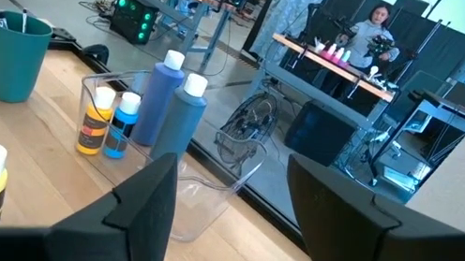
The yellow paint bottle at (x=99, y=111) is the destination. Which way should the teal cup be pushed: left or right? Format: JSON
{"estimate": "right"}
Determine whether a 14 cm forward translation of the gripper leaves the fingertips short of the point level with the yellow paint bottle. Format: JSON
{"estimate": true}
